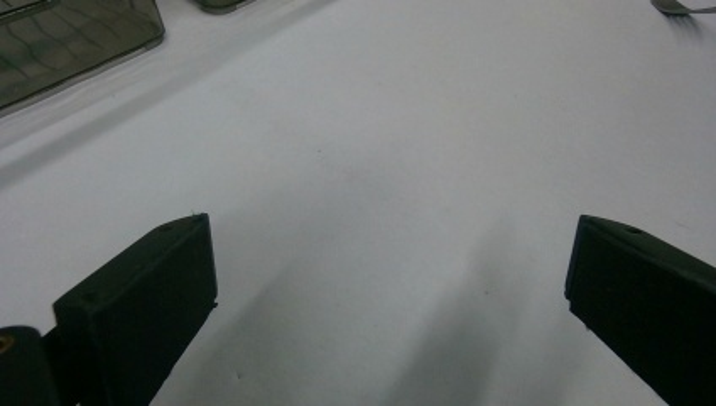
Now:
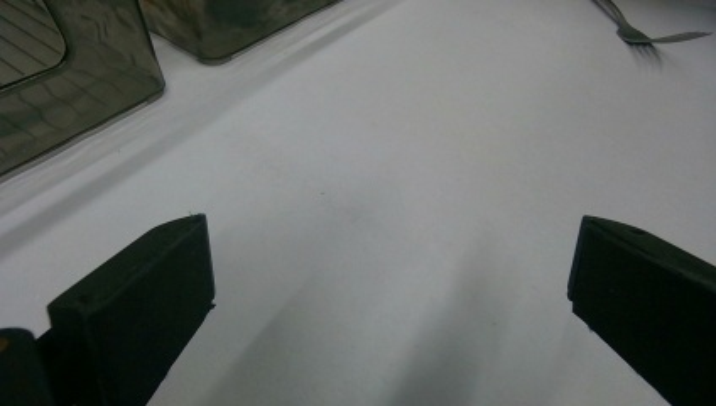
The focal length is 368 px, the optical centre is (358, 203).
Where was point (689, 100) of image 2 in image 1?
out of view
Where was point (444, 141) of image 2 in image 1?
[453, 106]
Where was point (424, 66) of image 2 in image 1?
[438, 28]
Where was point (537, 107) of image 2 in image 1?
[556, 77]
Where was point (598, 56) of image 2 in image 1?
[628, 27]
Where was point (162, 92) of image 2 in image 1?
[162, 38]
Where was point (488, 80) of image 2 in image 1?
[506, 45]
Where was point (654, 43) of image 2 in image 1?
[693, 14]
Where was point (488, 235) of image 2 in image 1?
[490, 205]
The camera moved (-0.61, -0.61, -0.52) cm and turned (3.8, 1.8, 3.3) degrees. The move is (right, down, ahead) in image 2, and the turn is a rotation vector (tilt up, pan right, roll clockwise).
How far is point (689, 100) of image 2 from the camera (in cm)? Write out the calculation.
Match in image 1: out of view, so can't triangulate
Estimated depth: about 23.5 cm
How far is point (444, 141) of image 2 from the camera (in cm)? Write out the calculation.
Match in image 1: (453, 106)
Lens distortion: small
With the camera's turn undone = (453, 106) rotated by (-3.8, -1.8, -3.3) degrees = (435, 127)
Disparity in y = 127 - 141 = -14 px
Pixels from centre = 127 - 203 = -76 px
Depth = (focal length * move down - pixels from centre * move ahead) / disparity = (368 * (-0.61) - (-76) * (-0.52)) / (-14) = (-224.48 - 39.52) / (-14) = -264 / (-14) = 18.9 cm
